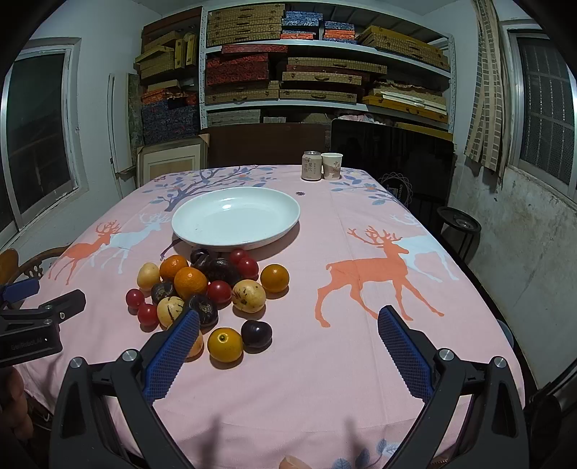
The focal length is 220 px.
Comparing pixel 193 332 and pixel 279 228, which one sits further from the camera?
pixel 279 228

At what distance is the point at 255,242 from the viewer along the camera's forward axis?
0.33 metres

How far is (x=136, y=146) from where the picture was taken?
139.3 centimetres

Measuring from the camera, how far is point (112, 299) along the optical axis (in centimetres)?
25.1

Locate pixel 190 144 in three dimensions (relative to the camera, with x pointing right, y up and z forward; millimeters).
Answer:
(-719, 732, 1368)

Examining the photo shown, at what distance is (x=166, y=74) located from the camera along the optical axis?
46.43 inches

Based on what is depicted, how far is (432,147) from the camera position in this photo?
126.3 cm

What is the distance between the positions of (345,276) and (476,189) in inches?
62.40

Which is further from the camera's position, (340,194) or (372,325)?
(340,194)

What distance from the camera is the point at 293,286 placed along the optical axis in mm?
302

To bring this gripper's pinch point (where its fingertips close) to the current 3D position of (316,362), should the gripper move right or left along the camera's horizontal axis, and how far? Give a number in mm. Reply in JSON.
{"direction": "right", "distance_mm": 26}

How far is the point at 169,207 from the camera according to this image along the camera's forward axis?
20.53 inches

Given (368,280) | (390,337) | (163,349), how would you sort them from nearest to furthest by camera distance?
1. (163,349)
2. (390,337)
3. (368,280)

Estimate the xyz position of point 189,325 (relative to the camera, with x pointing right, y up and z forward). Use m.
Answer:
(-0.049, -0.038, 0.095)

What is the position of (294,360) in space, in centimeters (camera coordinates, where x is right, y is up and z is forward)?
(0.5, -11.8, 20.7)

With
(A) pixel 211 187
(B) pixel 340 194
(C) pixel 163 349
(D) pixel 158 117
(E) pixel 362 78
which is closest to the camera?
(C) pixel 163 349

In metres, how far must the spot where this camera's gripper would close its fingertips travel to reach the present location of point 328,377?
0.12

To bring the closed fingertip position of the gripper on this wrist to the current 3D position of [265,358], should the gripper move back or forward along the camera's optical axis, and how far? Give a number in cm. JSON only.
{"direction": "forward", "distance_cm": 7.9}

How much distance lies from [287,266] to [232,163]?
1.35m

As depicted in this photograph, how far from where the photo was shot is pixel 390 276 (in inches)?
12.30

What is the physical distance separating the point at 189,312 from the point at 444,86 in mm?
2191

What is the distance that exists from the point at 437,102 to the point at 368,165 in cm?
83.4

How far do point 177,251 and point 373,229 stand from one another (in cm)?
38.1

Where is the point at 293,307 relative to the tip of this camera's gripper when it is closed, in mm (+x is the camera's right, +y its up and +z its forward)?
(4, -40, 142)

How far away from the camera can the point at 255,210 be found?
48.3 centimetres

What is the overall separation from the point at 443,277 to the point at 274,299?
269 millimetres

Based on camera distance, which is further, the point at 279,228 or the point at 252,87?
the point at 252,87
